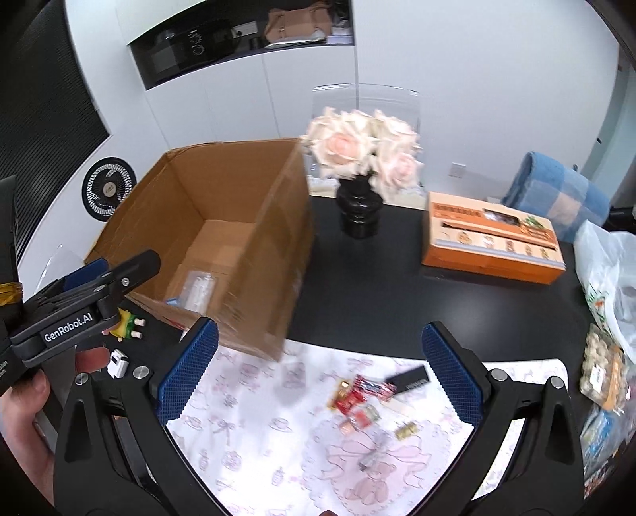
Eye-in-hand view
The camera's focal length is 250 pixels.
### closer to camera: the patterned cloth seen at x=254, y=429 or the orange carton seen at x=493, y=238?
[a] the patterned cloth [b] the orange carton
a

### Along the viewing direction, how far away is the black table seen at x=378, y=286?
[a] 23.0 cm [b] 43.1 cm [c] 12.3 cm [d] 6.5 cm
b

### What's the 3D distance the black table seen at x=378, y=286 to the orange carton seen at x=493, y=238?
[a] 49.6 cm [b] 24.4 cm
b

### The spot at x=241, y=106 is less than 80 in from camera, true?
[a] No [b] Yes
b

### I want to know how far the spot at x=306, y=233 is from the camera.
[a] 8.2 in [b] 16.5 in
b

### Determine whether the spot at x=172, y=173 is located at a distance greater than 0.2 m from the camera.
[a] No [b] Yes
b

